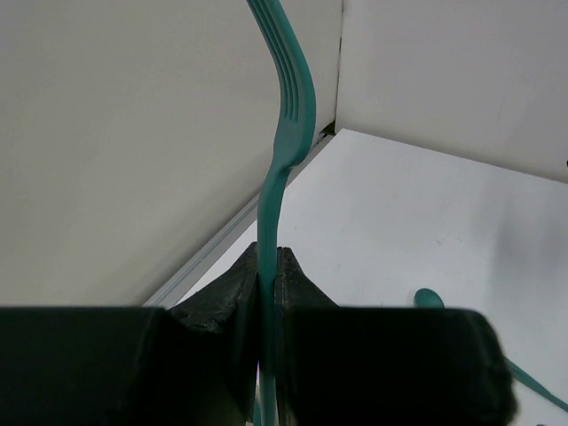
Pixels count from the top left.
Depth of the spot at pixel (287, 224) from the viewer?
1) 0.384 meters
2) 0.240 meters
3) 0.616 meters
3
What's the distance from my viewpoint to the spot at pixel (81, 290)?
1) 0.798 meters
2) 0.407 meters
2
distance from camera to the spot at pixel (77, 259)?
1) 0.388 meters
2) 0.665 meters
1
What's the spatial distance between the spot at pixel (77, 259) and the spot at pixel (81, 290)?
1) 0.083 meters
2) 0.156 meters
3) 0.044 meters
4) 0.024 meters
3
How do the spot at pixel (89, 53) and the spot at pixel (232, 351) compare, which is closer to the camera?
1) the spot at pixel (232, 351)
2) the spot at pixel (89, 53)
1
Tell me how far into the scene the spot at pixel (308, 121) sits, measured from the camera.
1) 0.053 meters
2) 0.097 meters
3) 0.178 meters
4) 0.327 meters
2
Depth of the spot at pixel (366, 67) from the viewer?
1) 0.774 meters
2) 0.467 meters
1
